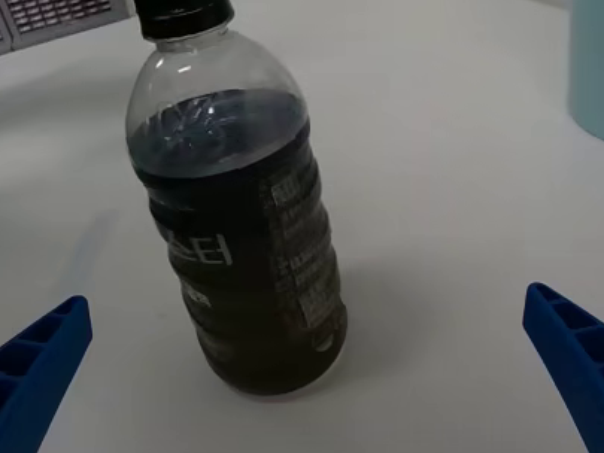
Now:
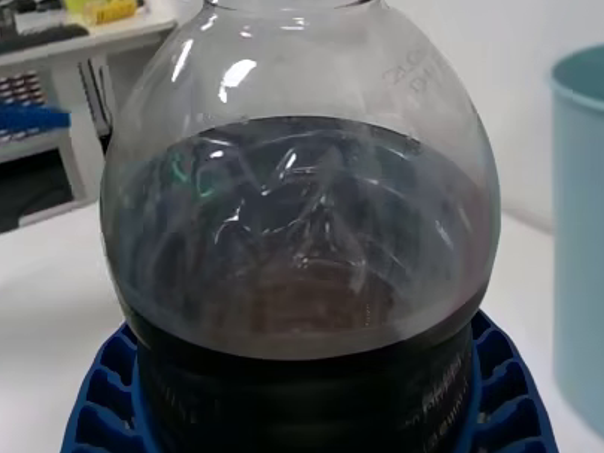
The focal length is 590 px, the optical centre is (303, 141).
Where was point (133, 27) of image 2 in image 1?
out of view
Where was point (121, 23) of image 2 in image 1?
out of view
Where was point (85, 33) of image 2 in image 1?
out of view
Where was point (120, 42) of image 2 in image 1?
out of view
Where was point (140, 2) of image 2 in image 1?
out of view
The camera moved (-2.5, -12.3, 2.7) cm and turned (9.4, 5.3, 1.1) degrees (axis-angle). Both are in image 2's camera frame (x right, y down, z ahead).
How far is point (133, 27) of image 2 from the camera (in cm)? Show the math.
Same point in image 1: out of view, so can't triangulate
Depth ~ 160.0 cm
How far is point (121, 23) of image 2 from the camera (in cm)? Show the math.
Same point in image 1: out of view, so can't triangulate
Depth ~ 169.7 cm
